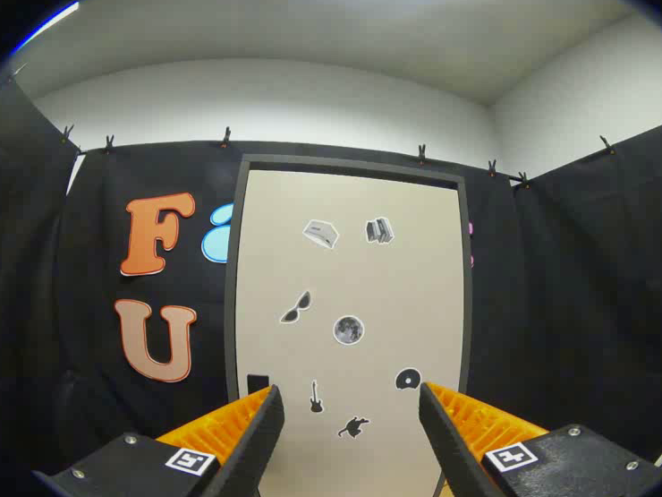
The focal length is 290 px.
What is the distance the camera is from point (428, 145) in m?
1.70

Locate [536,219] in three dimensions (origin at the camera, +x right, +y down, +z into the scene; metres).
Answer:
(0.881, -0.160, 1.042)

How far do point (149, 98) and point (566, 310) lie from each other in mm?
2610

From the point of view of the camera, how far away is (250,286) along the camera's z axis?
14.41 inches

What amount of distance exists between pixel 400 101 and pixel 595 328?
1.88 m

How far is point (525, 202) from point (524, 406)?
1.04 metres

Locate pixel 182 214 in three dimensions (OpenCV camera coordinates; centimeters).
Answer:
(-47.3, -12.9, 84.3)

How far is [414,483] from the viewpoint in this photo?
0.33 meters

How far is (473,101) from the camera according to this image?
6.310ft

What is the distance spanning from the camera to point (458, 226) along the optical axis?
1.424 feet

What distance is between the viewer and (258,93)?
1.55 meters

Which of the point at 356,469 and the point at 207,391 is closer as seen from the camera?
the point at 356,469

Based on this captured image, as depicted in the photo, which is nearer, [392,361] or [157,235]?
[392,361]

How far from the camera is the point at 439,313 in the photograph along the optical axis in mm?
394

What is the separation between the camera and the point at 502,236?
1061mm

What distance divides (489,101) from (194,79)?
2240 millimetres

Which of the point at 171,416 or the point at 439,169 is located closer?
the point at 171,416
